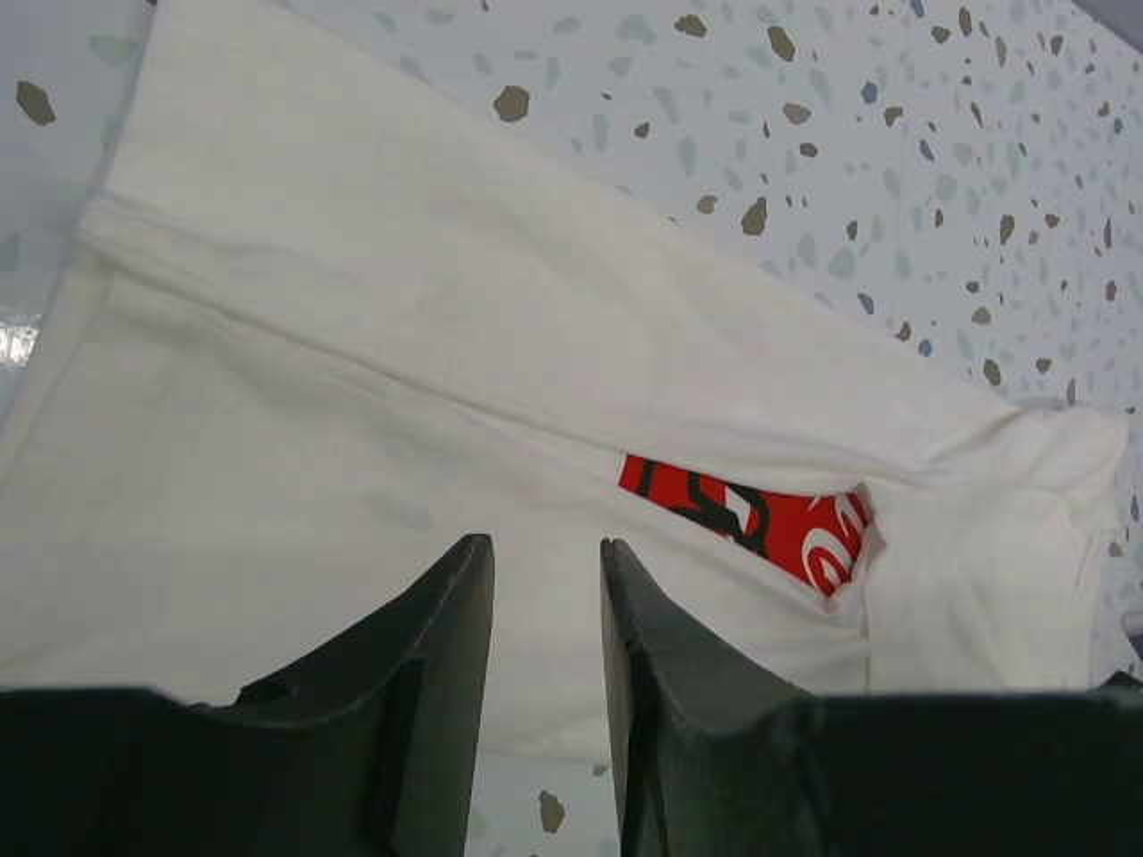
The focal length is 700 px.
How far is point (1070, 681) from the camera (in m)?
0.493
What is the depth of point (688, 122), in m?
0.345
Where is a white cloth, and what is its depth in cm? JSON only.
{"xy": [354, 334], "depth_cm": 26.6}
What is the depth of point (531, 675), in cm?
29.4
